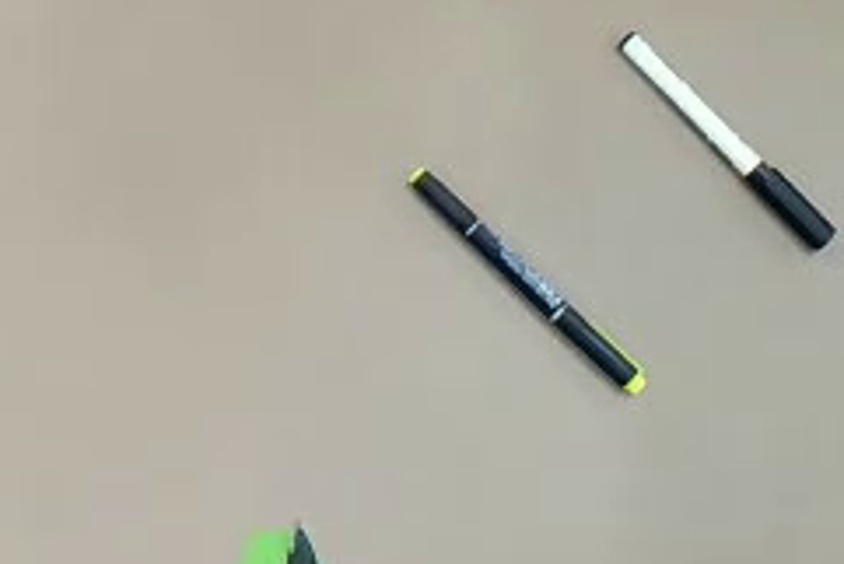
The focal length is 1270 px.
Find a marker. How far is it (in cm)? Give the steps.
Position in the image: (754, 169)
Edges: (623, 38), (826, 241)
Size in the image = sqrt((826 - 623)^2 + (241 - 38)^2) = 287 px
True size: about 13.7 cm
Distance from the camera = focal length * true size / size in the image = 1270 * 13.7 / 287 = 60.6 cm
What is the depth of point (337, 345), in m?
0.51
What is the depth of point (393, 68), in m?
0.56
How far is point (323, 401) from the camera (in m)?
0.50
